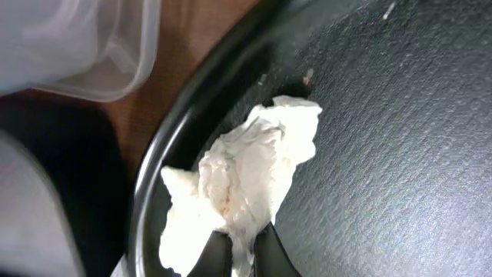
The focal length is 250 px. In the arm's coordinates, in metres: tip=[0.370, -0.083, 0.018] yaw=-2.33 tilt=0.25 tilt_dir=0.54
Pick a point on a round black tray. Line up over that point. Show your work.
Round black tray: at (384, 155)
Going straight down, the gripper lands at: (255, 195)
Error right in the image: about 0.049 m
Error up in the image: about 0.026 m
Image right, in the arm's axes = (cos(yaw), sin(yaw)) = (cos(-2.33), sin(-2.33)) = (-0.688, -0.725)
Image up, in the arm's axes = (-sin(yaw), cos(yaw)) = (0.725, -0.688)
Move = error right * image right + error up * image up = 0.049 * (-0.688, -0.725) + 0.026 * (0.725, -0.688) = (-0.015, -0.053) m
Target = tip + move = (0.370, -0.083) + (-0.015, -0.053) = (0.355, -0.136) m
Distance to move = sqrt((-0.015)^2 + (-0.053)^2) = 0.055 m
Already lined up (within 0.02 m)? 0.055 >= 0.02, so no
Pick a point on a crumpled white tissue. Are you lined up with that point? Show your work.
Crumpled white tissue: at (246, 173)
Going straight down, the gripper lands at: (255, 195)
Error right in the image: about 0.001 m
Error up in the image: about 0.023 m
Image right, in the arm's axes = (cos(yaw), sin(yaw)) = (cos(-2.33), sin(-2.33)) = (-0.688, -0.725)
Image up, in the arm's axes = (-sin(yaw), cos(yaw)) = (0.725, -0.688)
Move = error right * image right + error up * image up = 0.001 * (-0.688, -0.725) + 0.023 * (0.725, -0.688) = (0.016, -0.017) m
Target = tip + move = (0.370, -0.083) + (0.016, -0.017) = (0.386, -0.100) m
Distance to move = sqrt(0.016^2 + (-0.017)^2) = 0.023 m
Lined up (within 0.02 m)? 0.023 >= 0.02, so no
